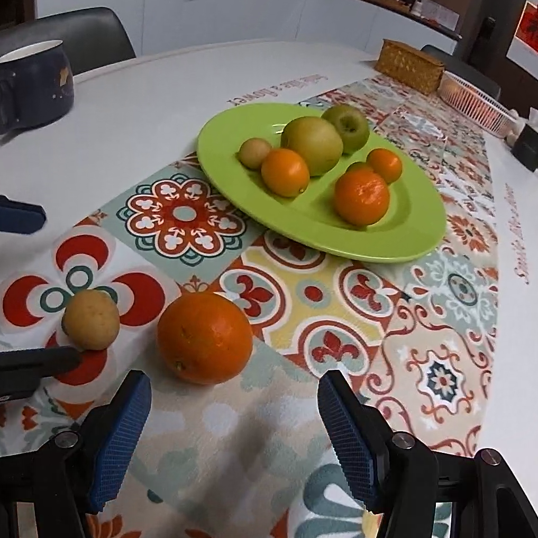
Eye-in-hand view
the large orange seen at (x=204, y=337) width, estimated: 4 centimeters
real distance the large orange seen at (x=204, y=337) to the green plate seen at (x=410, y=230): 18 centimeters
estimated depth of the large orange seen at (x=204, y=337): 12 centimeters
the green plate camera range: 22 centimeters
